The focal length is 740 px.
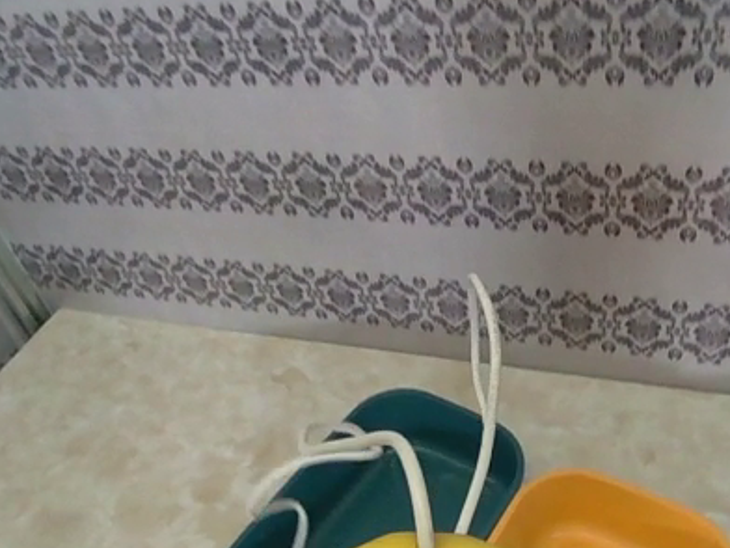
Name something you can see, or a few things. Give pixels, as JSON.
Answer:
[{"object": "white cable", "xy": [477, 383]}]

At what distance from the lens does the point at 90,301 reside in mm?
927

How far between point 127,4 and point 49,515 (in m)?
0.47

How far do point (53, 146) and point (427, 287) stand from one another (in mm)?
407

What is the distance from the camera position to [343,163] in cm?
64.8

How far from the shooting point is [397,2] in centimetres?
53.7

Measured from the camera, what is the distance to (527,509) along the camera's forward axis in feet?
1.79

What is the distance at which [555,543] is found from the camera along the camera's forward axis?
1.857ft

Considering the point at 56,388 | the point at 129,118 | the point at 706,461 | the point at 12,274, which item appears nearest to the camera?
the point at 706,461

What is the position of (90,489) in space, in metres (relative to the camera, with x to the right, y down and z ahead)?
(-0.265, 0.209, 0.720)

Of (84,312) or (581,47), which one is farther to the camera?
(84,312)

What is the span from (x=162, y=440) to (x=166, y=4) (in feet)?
1.35

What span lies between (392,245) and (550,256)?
5.84 inches

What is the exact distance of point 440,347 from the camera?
2.469 ft

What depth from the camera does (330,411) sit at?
734 mm

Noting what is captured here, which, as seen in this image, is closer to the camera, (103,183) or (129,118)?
(129,118)

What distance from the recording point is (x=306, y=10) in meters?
0.57

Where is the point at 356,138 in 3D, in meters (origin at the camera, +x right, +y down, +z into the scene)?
(-0.006, -0.114, 0.626)
